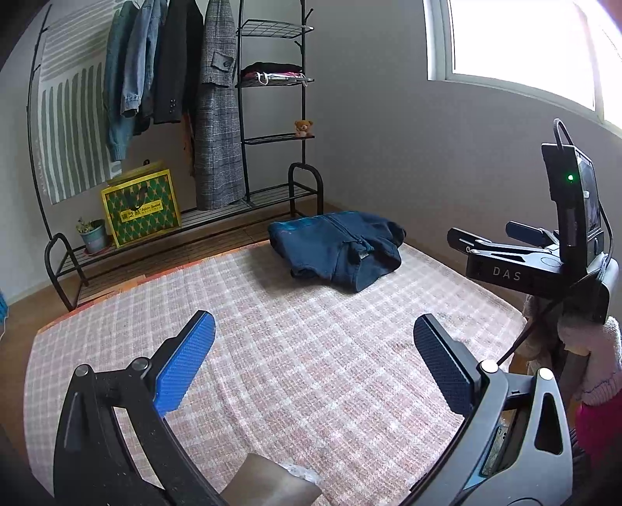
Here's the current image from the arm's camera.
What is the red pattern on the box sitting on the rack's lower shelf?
The box's pattern is green, with yellow edges and a yellow label, not red.

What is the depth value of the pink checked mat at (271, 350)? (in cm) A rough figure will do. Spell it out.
Thirty-six centimetres.

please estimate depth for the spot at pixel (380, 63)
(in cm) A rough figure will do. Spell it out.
One hundred three centimetres.

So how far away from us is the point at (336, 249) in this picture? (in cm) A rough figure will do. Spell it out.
Fifty-six centimetres.

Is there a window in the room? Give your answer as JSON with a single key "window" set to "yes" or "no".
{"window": "yes"}

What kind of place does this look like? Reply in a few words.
A room with a clothes rack

